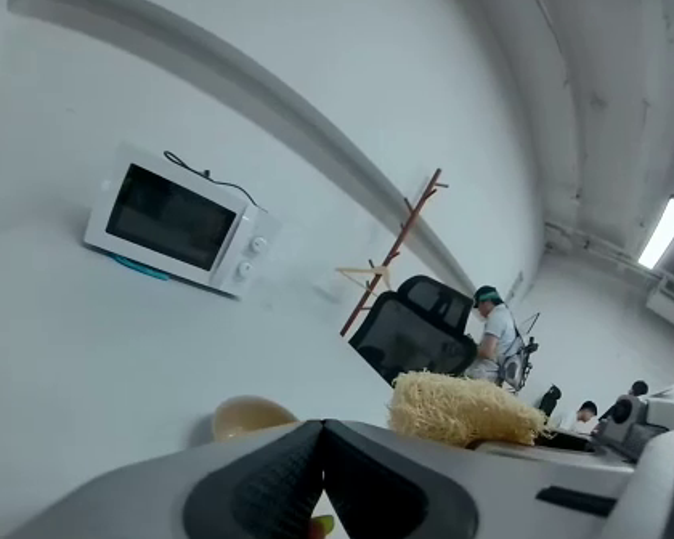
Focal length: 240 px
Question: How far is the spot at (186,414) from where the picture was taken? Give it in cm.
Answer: 22.3 cm.

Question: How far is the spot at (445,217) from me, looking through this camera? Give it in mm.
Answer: 1632 mm.

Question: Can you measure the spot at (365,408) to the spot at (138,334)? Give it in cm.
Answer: 45.5 cm.

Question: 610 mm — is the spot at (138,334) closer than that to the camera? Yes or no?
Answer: Yes.

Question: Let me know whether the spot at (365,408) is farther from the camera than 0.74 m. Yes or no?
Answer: No.

